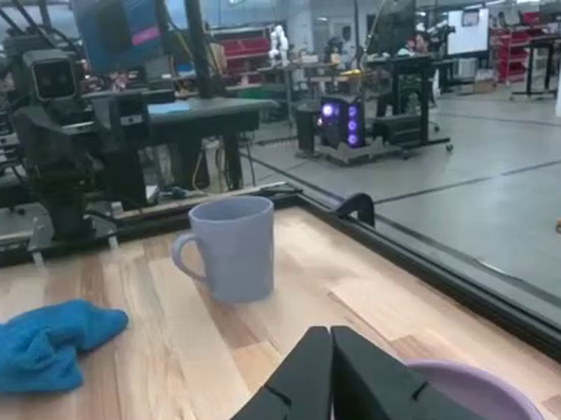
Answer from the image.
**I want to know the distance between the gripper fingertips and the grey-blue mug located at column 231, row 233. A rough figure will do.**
36 cm.

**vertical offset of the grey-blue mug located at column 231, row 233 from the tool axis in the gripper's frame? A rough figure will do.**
8 cm down.

